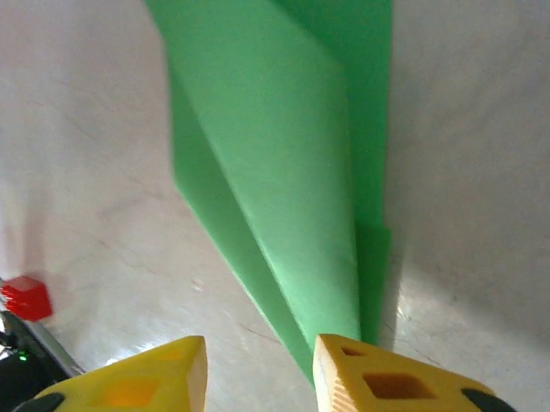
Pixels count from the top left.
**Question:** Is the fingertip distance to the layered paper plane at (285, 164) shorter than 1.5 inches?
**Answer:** no

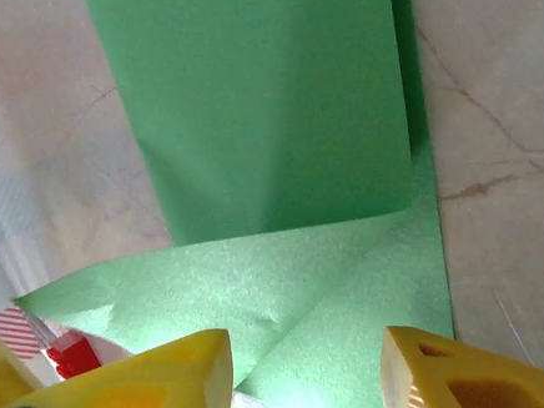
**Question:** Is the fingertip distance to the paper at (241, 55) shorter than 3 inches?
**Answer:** yes

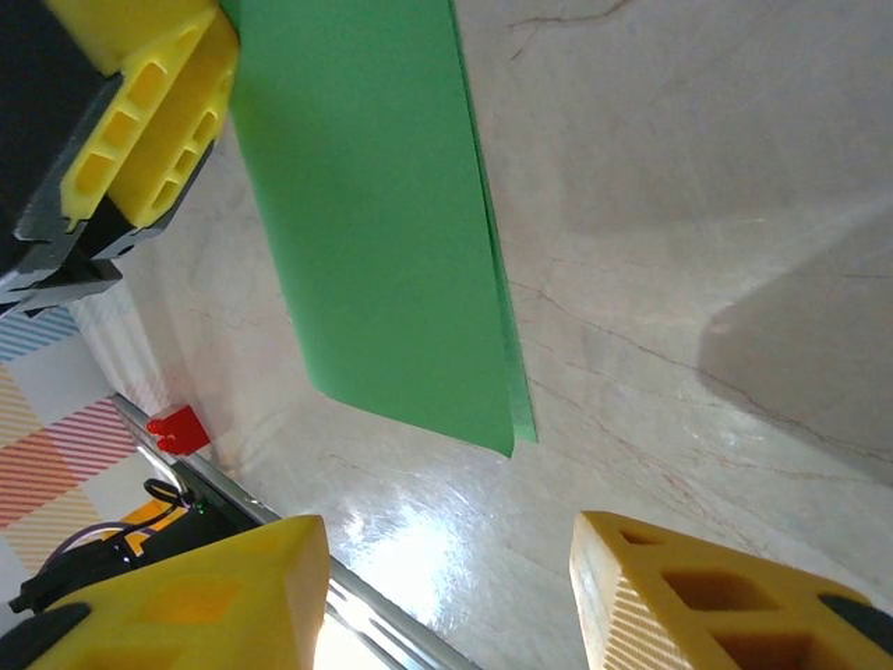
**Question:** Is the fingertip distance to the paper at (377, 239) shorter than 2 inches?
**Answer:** no

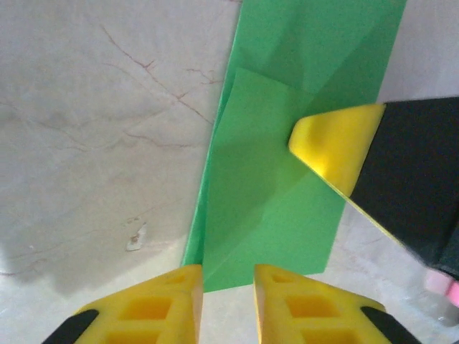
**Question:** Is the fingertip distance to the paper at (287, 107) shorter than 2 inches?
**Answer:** no

